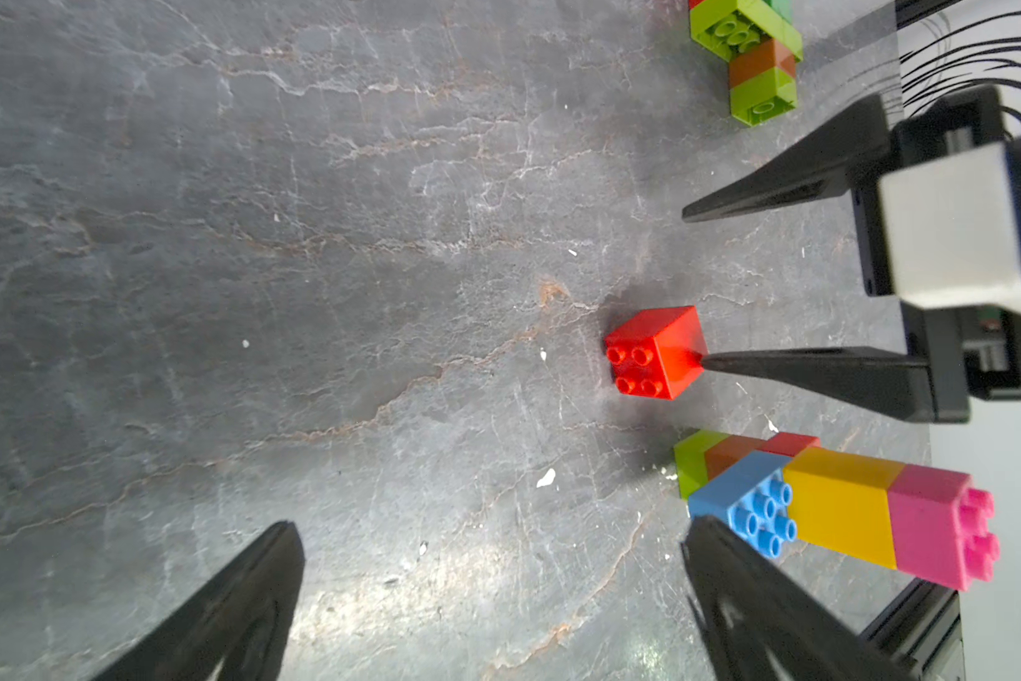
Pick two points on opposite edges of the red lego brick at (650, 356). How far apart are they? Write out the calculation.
Physical size ≈ 4.8 cm
Endpoints: (613, 368), (704, 341)
Size in pixels = √((704 - 613)² + (368 - 341)²) = 95 px
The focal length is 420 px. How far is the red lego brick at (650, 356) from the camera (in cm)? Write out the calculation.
Depth = focal length × physical size / size in pixels = 420 × 4.8 / 95 = 21.2 cm
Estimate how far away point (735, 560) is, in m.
0.08
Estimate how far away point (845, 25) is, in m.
0.46
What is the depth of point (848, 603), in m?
0.37
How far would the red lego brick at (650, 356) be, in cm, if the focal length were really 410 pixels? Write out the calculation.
Depth = focal length × physical size / size in pixels = 410 × 4.8 / 95 = 20.7 cm
